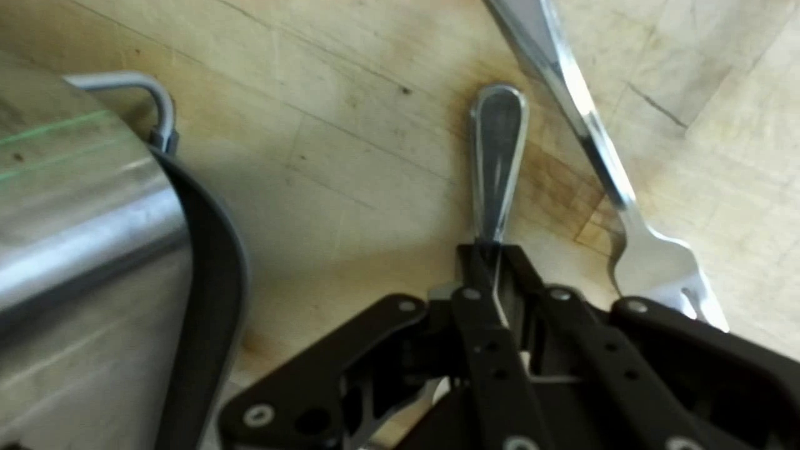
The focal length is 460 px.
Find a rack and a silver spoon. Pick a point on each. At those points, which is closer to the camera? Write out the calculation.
Rack: pixel (94, 219), depth ≈ 10.2 cm
Silver spoon: pixel (499, 143), depth ≈ 15.5 cm
Comparison: 10.2 < 15.5
Answer: rack
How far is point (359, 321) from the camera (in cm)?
11.3
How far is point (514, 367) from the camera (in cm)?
9.0
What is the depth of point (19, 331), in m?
0.084
